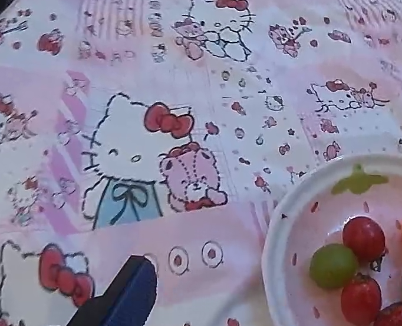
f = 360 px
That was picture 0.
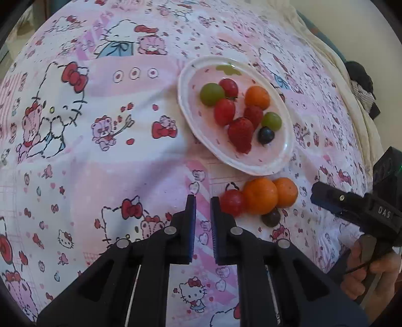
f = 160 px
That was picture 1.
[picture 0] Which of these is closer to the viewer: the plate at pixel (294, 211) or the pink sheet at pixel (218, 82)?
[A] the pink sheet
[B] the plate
B
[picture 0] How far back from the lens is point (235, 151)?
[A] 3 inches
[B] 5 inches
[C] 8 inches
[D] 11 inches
D
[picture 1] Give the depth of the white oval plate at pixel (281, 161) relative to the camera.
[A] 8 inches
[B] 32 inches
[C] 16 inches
A
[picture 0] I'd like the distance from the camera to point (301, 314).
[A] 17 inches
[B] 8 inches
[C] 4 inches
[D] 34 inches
B
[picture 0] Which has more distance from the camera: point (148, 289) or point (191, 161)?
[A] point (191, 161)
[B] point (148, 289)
A
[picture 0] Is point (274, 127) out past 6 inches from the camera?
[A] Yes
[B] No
A
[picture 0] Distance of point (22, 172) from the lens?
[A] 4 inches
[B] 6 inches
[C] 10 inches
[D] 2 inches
C
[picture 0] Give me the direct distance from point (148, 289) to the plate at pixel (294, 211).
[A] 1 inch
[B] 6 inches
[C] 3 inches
B
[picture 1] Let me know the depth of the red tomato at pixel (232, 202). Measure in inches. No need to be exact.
6 inches
